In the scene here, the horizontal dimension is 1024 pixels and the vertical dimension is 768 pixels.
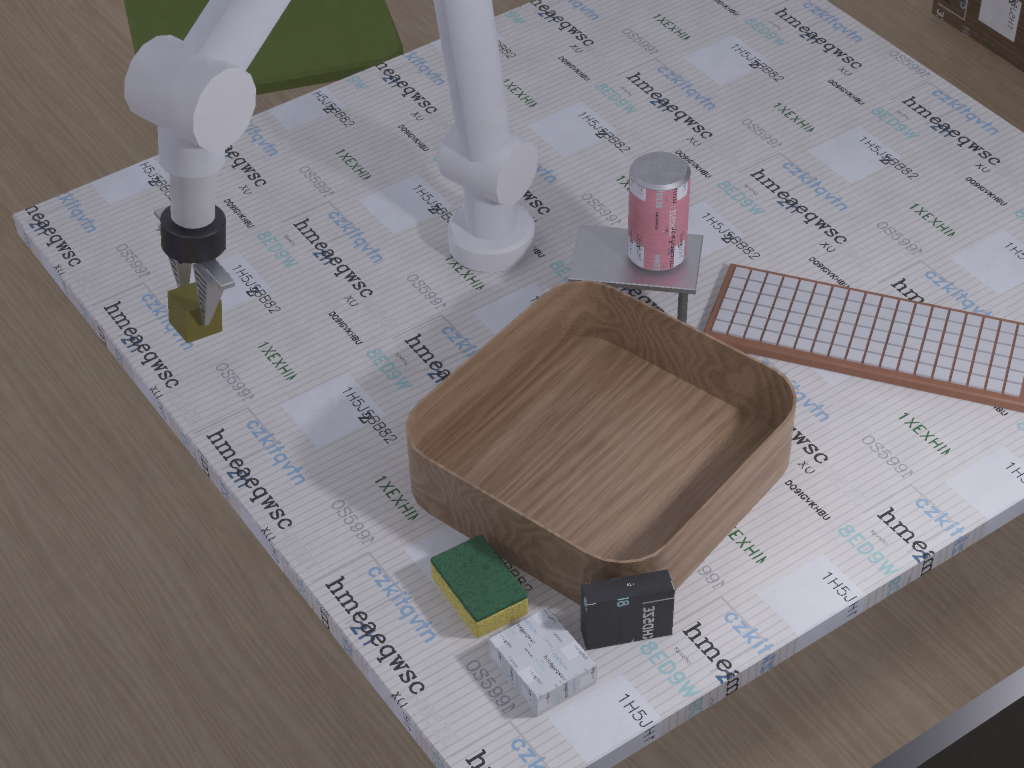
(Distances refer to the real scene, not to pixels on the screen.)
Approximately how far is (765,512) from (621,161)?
595 mm

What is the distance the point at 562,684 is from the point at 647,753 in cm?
98.7

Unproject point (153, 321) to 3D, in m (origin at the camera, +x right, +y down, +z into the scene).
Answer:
(-0.411, -0.072, 2.134)

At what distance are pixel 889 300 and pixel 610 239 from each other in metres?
0.323

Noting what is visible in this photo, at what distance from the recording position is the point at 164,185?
2309 millimetres

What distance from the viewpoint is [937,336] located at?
2059mm

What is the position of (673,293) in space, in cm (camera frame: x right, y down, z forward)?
(18.6, -10.4, 214.5)

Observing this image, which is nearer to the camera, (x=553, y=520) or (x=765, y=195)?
(x=553, y=520)

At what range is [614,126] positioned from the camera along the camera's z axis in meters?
2.372

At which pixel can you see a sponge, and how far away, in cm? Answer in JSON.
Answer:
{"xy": [479, 586], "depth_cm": 180.7}

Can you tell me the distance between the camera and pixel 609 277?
205.9cm

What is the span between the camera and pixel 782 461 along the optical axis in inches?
75.62

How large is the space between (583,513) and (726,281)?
0.381 metres

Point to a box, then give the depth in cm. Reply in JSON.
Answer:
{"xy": [626, 609], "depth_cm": 175.5}

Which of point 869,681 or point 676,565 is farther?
point 869,681

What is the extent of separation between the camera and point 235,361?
208.3 centimetres

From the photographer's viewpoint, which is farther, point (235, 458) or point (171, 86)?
point (235, 458)

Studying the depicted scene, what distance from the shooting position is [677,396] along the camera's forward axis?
79.65 inches

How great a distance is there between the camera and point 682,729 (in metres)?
2.696
